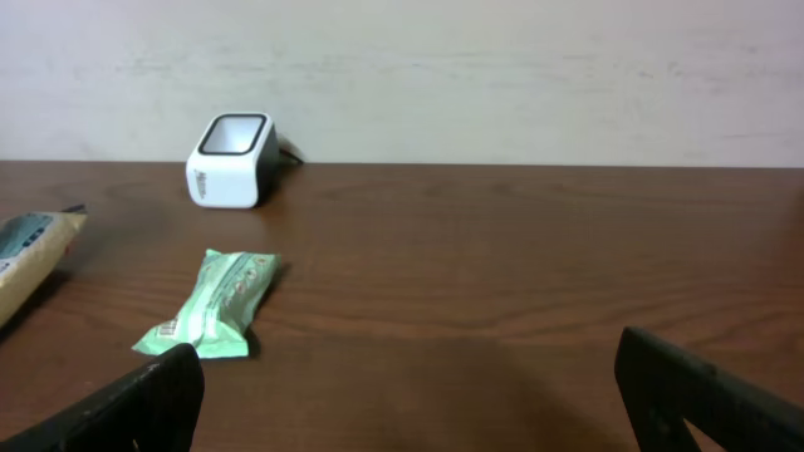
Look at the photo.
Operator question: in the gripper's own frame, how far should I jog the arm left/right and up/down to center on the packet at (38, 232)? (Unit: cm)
left by 32.2 and down by 8.5
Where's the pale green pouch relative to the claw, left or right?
left
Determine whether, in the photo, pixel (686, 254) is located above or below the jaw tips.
above
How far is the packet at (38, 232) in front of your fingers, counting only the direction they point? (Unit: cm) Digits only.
24.9
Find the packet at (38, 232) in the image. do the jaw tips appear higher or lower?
lower
